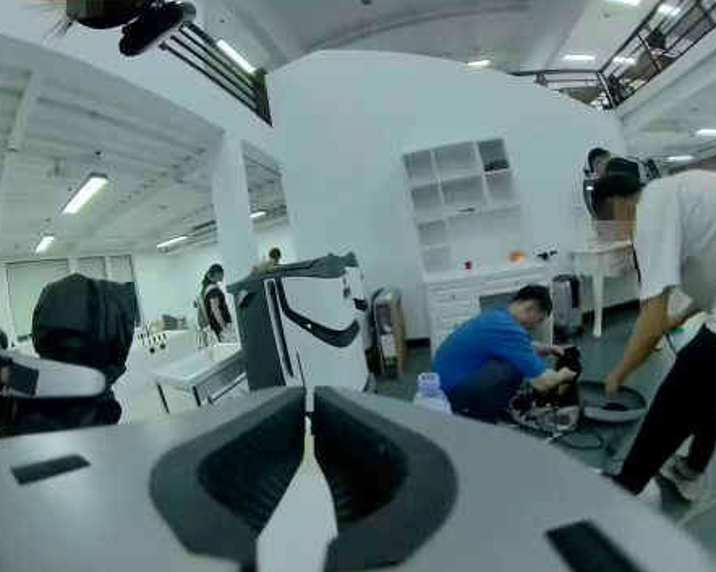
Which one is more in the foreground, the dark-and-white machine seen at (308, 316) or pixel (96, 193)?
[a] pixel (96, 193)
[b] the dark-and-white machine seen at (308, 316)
b
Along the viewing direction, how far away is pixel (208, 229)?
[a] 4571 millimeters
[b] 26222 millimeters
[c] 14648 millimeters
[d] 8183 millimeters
a
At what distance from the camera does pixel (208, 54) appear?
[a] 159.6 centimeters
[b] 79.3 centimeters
a
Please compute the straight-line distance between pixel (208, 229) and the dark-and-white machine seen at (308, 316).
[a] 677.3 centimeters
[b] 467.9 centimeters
b
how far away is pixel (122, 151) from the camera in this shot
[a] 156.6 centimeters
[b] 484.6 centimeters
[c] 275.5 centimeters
a
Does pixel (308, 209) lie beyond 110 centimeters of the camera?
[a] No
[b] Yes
b
